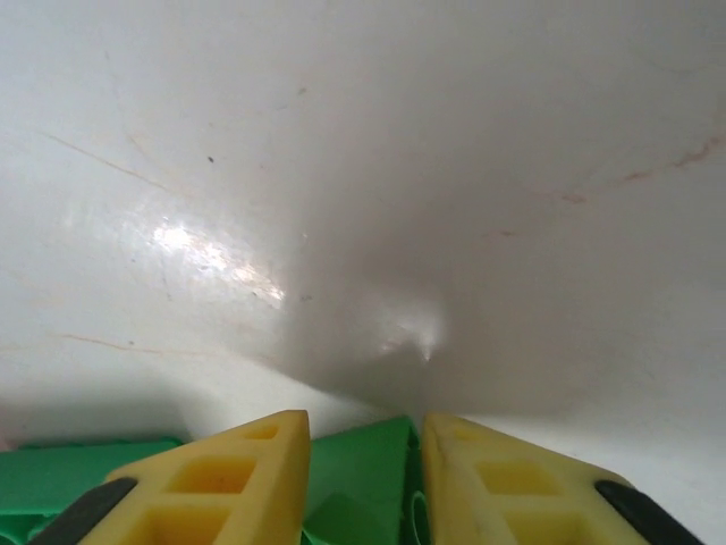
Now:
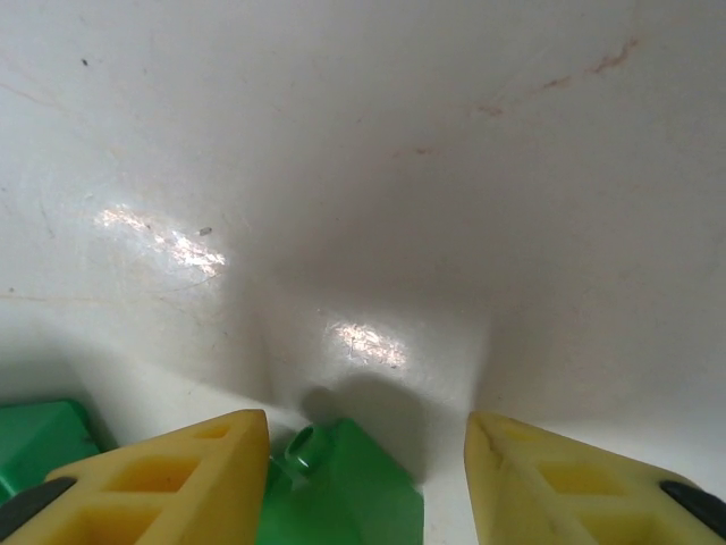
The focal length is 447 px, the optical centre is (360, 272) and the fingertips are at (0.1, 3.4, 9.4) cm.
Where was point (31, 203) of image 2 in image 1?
[154, 272]
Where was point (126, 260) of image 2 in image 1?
[232, 321]
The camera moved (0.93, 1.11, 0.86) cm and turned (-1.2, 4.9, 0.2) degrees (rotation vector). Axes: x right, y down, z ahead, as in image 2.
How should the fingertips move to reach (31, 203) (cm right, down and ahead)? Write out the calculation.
In image 1: (154, 272)
Lens distortion: small
Without the rotation = (154, 272) rotated by (1.2, -4.9, -0.2) degrees = (106, 263)
Parallax in x = 106 - 31 = 75 px
Pixels from centre = 106 - 360 = -254 px
Depth = (focal length * move right - pixels from centre * move ahead) / parallax = (447 * 0.93 - (-254) * 0.86) / 75 = (415.71 - (-218.44)) / 75 = 634.15 / 75 = 8.5 cm
Right of the camera = (x - centre x) * depth / focal length = (31 - 360) * 8.5 / 447 = -6.3 cm
Down from the camera = (y - centre y) * depth / focal length = (203 - 272) * 8.5 / 447 = -1.3 cm
Offset = (right, down, depth) - fingertips = (-6.3, -1.3, 8.5) - (0.1, 3.4, 9.4) = (-6.4, -4.7, -0.9) cm
Between the fingers? no
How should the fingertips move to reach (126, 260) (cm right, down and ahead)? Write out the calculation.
In image 1: (232, 321)
Lens distortion: small
Without the rotation = (232, 321) rotated by (1.2, -4.9, -0.2) degrees = (190, 313)
Parallax in x = 190 - 126 = 64 px
Pixels from centre = 190 - 360 = -170 px
Depth = (focal length * move right - pixels from centre * move ahead) / parallax = (447 * 0.93 - (-170) * 0.86) / 64 = (415.71 - (-146.2)) / 64 = 561.91 / 64 = 8.8 cm
Right of the camera = (x - centre x) * depth / focal length = (126 - 360) * 8.8 / 447 = -4.6 cm
Down from the camera = (y - centre y) * depth / focal length = (260 - 272) * 8.8 / 447 = -0.2 cm
Offset = (right, down, depth) - fingertips = (-4.6, -0.2, 8.8) - (0.1, 3.4, 9.4) = (-4.7, -3.6, -0.6) cm
Between the fingers? no
